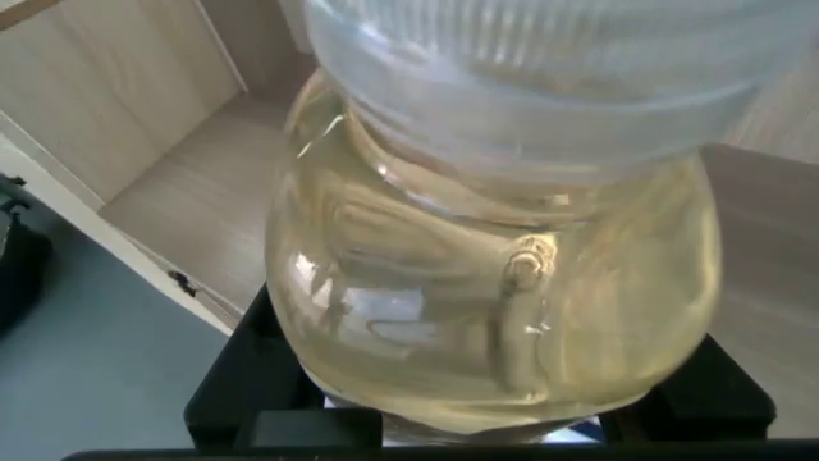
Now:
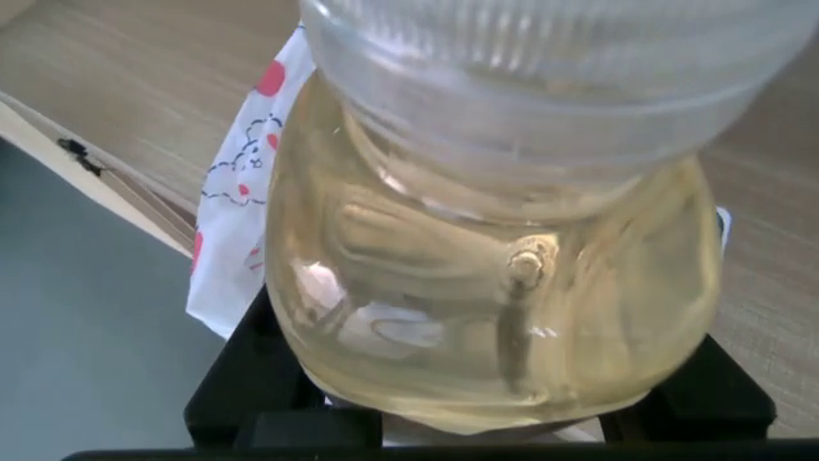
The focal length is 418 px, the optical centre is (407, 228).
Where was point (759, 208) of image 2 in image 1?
[725, 320]
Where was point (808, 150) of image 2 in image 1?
[764, 265]
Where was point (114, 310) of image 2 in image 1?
[166, 402]
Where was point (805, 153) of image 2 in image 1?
[762, 268]
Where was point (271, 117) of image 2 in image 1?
hidden
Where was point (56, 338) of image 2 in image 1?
[114, 430]
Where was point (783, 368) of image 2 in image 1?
out of view
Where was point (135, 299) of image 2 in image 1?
[185, 390]
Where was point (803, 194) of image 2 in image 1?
[762, 306]
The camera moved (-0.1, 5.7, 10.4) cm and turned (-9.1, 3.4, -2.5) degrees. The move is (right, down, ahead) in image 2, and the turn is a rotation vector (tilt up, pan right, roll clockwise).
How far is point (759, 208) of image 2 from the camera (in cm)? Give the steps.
Same point in image 1: (725, 320)
Lens distortion: small
With the camera's turn undone = (725, 320) rotated by (9.1, -3.4, 2.5) degrees = (678, 262)
Shift in x = 678 - 759 = -81 px
Pixels from centre = 678 - 407 = 271 px
Depth = (focal length * move right - pixels from centre * move ahead) / shift = (418 * (-0.1) - 271 * 10.4) / (-81) = (-41.8 - 2818.4) / (-81) = -2860.2 / (-81) = 35.3 cm
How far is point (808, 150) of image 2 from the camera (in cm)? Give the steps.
Same point in image 1: (764, 265)
Lens distortion: small
With the camera's turn undone = (764, 265) rotated by (9.1, -3.4, 2.5) degrees = (721, 213)
Shift in x = 721 - 808 = -87 px
Pixels from centre = 721 - 407 = 314 px
Depth = (focal length * move right - pixels from centre * move ahead) / shift = (418 * (-0.1) - 314 * 10.4) / (-87) = (-41.8 - 3265.6) / (-87) = -3307.4 / (-87) = 38.0 cm
